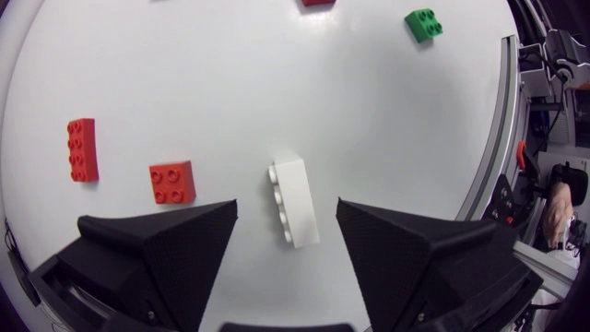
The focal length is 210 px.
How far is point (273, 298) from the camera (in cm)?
17.7
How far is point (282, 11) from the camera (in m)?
0.154
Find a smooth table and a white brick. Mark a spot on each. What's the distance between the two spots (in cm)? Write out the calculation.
Smooth table: pixel (277, 83), depth ≈ 16.0 cm
White brick: pixel (297, 198), depth ≈ 14.7 cm
Difference in the image plane ≈ 8.9 cm
Depth difference = 16.0 − 14.7 = 1.3 cm
Straight-line distance = √(difference in the image plane² + depth difference²) = √(8.9² + 1.3²) = 9.0 cm
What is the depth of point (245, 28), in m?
0.154
